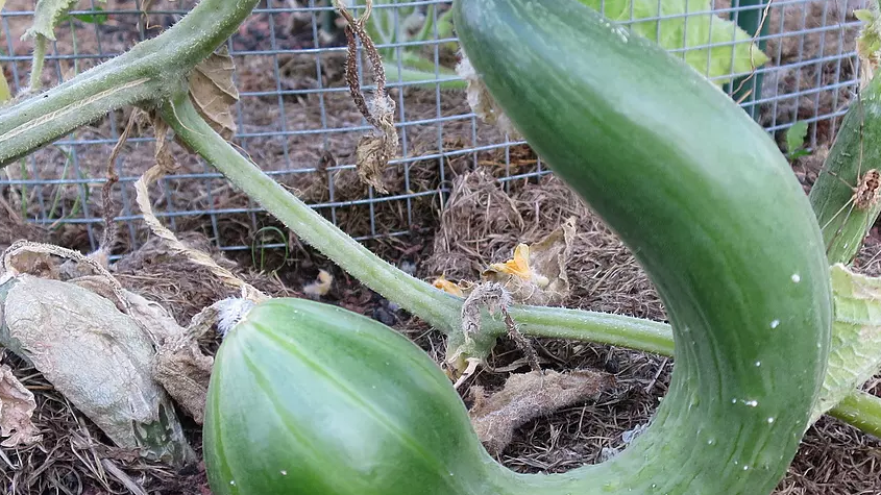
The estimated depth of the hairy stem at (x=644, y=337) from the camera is 17.2 inches.
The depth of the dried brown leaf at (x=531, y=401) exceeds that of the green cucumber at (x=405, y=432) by 3.3 inches.
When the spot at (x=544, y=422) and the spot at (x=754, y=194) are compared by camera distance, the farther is the spot at (x=544, y=422).
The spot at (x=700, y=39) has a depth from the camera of 25.4 inches.
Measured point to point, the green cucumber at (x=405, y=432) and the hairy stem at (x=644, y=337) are 3.8 inches apart.
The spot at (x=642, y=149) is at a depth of 13.6 inches.
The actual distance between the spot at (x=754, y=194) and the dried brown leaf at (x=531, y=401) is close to 5.3 inches.
